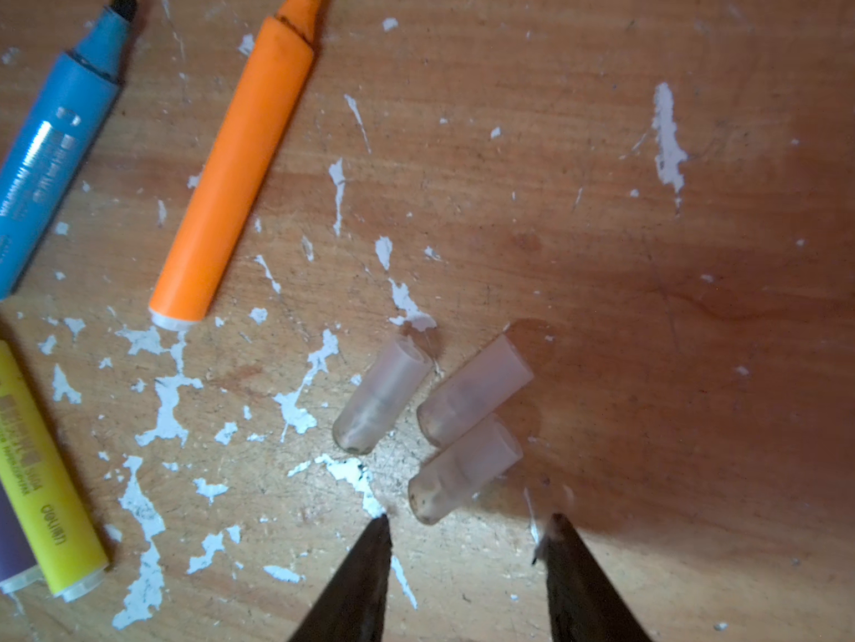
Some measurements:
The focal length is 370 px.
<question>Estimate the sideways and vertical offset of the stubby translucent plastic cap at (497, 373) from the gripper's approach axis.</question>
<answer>10 mm to the right, then 25 mm up</answer>
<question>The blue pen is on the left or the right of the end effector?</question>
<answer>Left</answer>
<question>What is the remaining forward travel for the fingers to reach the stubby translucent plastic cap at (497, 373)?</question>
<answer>31 mm</answer>
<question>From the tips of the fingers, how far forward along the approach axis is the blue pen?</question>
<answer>85 mm</answer>
